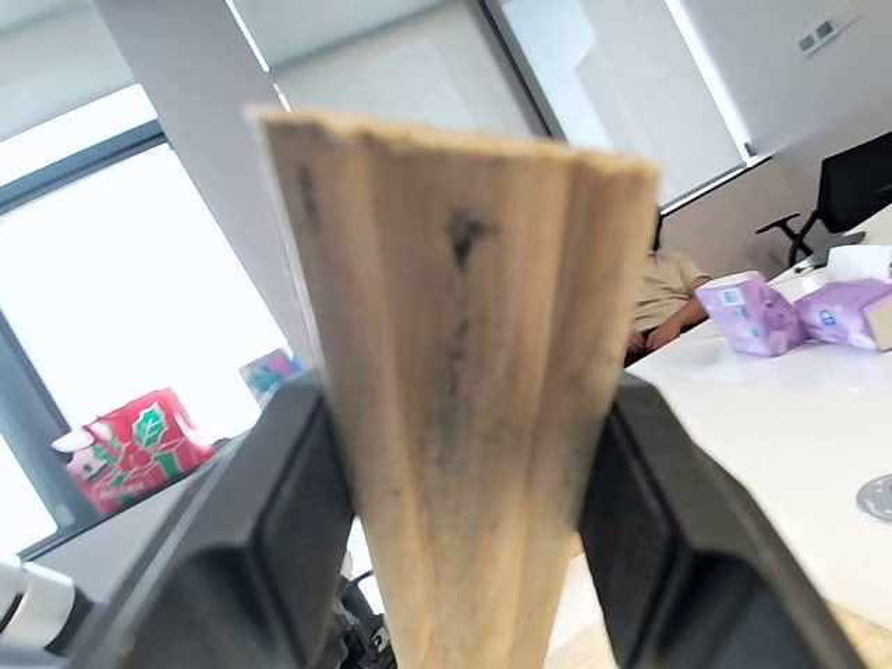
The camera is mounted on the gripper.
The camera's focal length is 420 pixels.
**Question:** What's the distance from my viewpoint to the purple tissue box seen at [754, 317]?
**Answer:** Around 589 millimetres.

